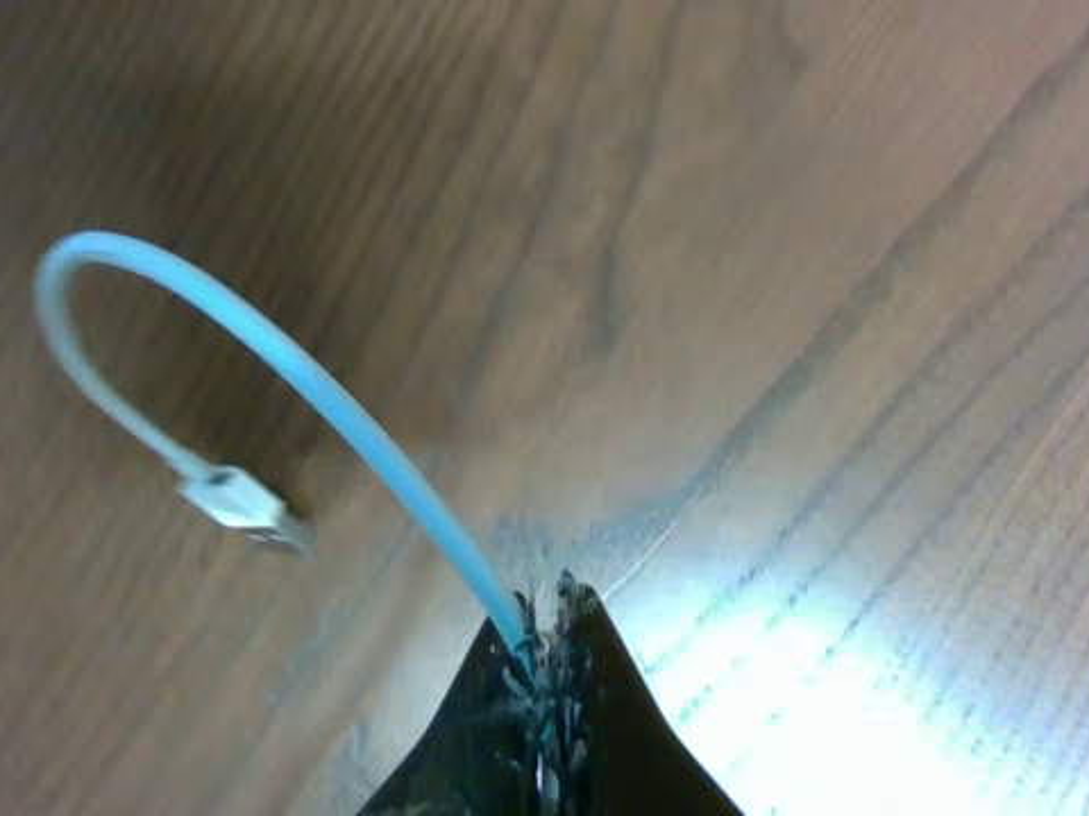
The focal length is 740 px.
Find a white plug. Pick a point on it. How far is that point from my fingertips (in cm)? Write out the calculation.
Where the fingertips would meet: at (527, 675), depth ≈ 9.5 cm
White plug: at (225, 490), depth ≈ 15.6 cm
Ahead = object depth − fingertip depth = 15.6 − 9.5 = 6.1 cm
Right of the fingertips ≈ -6.4 cm
Down from the fingertips ≈ -1.7 cm
Straight-line distance = √(ahead² + right² + down²) = √(6.1² + (-6.4)² + (-1.7)²) = 9.0 cm
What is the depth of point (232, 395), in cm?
15.9
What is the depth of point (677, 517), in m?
0.167
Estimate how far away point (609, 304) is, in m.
0.165
